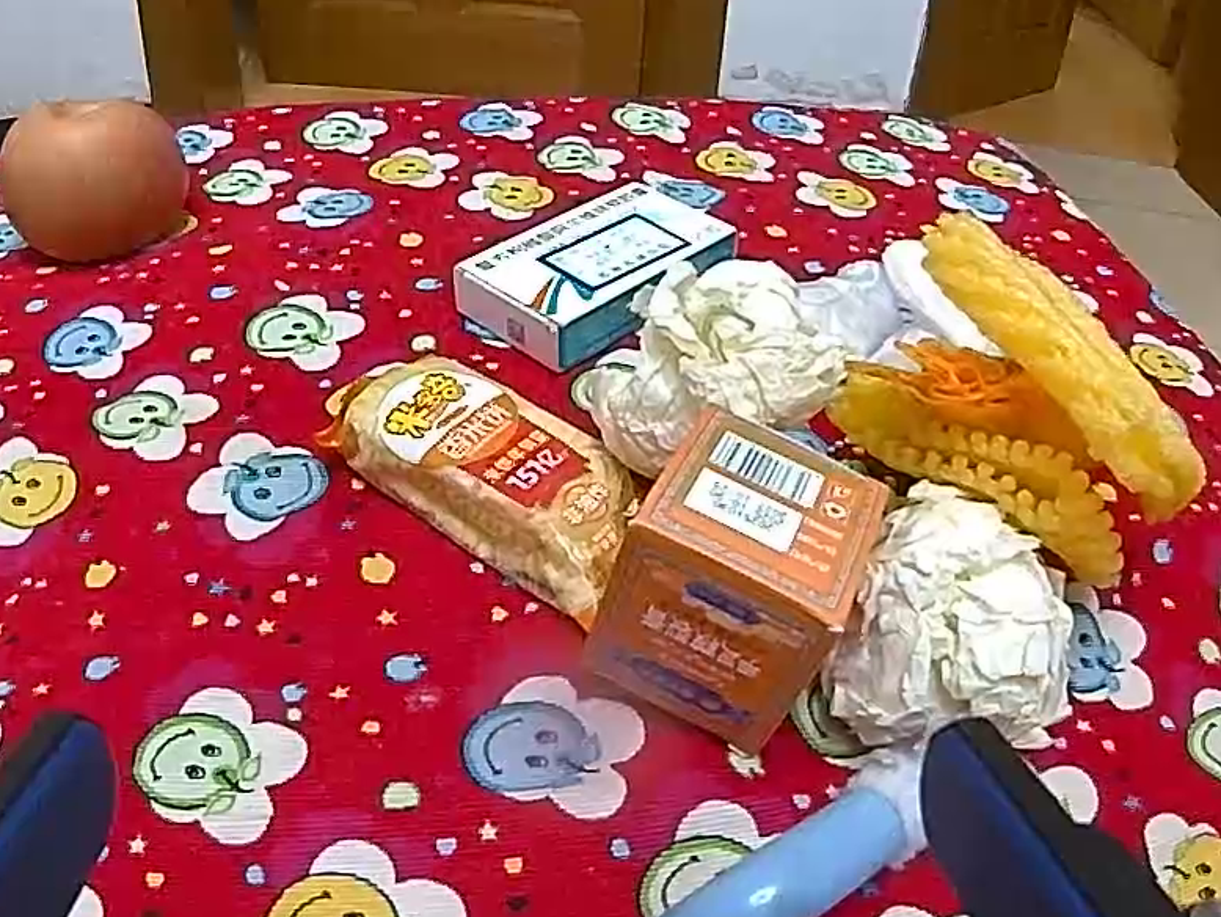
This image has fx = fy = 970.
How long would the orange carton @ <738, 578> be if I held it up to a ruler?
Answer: 6.2 cm.
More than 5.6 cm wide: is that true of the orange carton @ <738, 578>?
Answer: Nope.
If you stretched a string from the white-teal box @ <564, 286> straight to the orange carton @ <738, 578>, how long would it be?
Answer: 15.2 cm.
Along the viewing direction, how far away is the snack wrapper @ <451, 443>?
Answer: 24.5 cm.
